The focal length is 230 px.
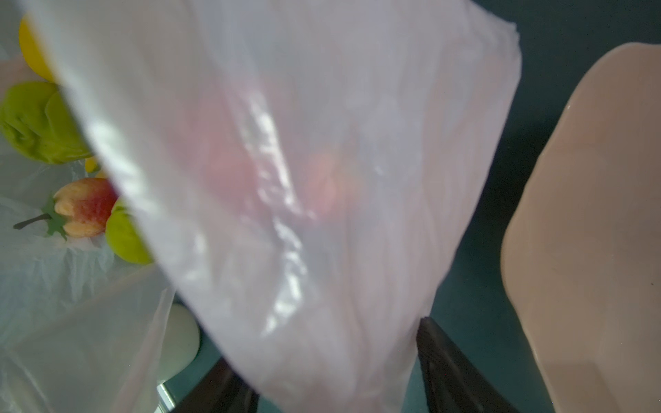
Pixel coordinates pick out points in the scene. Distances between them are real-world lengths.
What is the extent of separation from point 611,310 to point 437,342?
157 mm

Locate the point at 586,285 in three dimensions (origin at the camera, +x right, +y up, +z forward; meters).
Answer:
(0.160, -0.052, 0.150)

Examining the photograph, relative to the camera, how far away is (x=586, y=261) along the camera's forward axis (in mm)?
150

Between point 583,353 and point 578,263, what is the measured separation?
5.1 centimetres

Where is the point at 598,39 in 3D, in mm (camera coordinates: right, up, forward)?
(183, 107, 163)

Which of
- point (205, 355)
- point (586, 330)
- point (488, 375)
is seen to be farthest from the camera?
point (205, 355)

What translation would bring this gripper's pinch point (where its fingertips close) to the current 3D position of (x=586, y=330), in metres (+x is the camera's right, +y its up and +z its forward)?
(0.158, -0.027, 0.053)

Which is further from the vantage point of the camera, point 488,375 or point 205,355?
point 205,355

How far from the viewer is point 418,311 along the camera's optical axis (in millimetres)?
127

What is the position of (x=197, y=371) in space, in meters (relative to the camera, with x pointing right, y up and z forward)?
(-0.155, -0.176, 0.255)

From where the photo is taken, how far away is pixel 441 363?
0.241 feet

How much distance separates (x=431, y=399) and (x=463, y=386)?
0.027 m

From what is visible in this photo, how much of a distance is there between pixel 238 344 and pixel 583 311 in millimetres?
204

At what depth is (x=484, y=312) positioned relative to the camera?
6.93 inches

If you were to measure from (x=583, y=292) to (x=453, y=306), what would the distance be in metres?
0.079

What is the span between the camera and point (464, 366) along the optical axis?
6.9 centimetres

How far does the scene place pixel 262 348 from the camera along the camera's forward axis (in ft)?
0.254

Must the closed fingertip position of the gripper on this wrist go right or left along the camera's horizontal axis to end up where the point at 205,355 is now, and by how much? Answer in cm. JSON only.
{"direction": "left", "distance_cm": 14.4}

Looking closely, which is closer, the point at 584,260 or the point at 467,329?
the point at 584,260

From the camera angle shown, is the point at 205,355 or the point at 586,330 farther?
the point at 205,355

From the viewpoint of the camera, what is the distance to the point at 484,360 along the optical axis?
0.175m

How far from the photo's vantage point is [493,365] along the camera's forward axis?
17.3cm

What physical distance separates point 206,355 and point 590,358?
325mm

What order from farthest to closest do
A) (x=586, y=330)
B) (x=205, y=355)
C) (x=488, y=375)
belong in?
1. (x=205, y=355)
2. (x=488, y=375)
3. (x=586, y=330)

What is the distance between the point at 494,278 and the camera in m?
0.175

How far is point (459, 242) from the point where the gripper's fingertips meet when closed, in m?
0.132
